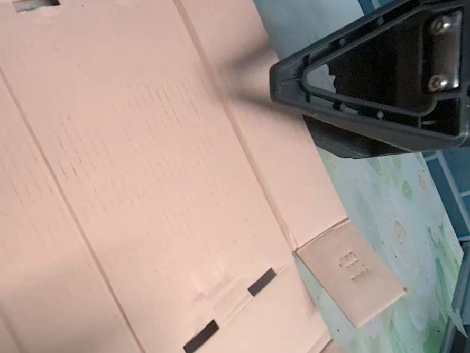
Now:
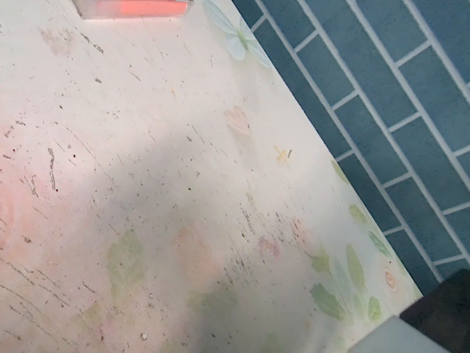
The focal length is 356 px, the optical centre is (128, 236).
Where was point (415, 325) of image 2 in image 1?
moved
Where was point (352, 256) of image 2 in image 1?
hidden
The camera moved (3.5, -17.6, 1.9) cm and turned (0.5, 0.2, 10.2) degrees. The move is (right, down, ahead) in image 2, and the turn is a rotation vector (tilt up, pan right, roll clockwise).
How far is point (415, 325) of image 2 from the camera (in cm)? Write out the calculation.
In image 1: it moved, so can't triangulate
Estimated depth ≈ 11.5 cm
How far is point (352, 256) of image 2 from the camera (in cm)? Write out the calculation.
In image 1: hidden, so can't triangulate
Estimated depth ≈ 40.8 cm
